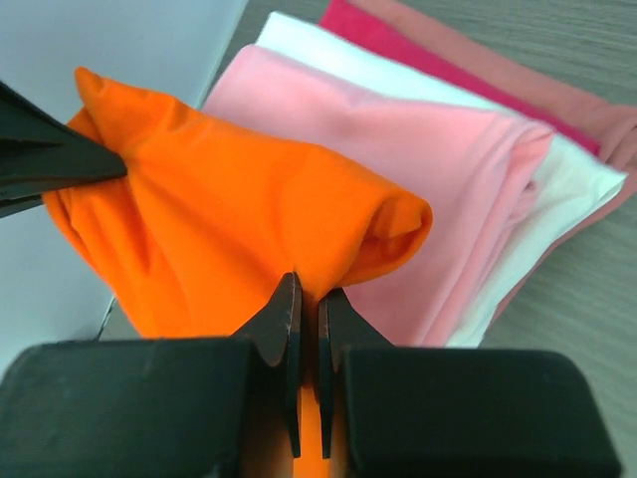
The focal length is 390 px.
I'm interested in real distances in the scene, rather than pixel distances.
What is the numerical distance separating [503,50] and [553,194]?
145 millimetres

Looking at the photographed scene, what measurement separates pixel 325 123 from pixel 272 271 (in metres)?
0.132

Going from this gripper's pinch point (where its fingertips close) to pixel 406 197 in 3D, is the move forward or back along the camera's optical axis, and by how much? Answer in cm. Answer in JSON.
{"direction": "back", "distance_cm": 2.6}

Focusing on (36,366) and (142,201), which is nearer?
(36,366)

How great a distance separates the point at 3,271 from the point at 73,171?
11.84 inches

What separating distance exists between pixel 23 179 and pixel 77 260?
0.326 m

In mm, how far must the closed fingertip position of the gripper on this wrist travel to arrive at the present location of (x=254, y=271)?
25

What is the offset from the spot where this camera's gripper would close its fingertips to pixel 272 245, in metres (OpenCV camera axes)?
(-0.016, -0.015, 0.003)

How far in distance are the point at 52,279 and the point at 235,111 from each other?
348 mm

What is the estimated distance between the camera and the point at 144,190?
19.9 centimetres

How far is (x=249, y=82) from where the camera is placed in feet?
0.908

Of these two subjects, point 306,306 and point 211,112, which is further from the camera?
point 211,112

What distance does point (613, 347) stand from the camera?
0.234 m

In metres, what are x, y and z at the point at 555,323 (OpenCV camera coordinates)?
(0.153, 0.055, 0.250)

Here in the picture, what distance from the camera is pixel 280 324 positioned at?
0.093m

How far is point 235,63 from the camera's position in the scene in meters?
0.286

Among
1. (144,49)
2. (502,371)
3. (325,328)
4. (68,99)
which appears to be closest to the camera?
(502,371)

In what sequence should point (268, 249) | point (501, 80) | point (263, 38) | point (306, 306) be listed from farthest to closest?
1. point (263, 38)
2. point (501, 80)
3. point (268, 249)
4. point (306, 306)

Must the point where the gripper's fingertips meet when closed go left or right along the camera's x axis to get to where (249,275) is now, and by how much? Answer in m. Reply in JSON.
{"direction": "left", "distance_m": 0.025}

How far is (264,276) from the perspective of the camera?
0.505 feet

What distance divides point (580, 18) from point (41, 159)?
1.130ft

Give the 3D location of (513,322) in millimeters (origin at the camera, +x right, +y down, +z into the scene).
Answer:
(130, 56, 262)

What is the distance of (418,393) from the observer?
32 mm

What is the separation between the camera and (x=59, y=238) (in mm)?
442

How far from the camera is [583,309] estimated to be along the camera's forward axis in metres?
0.243

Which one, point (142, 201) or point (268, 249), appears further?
point (142, 201)

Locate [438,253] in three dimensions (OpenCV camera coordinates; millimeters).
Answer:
(60, 7, 196)
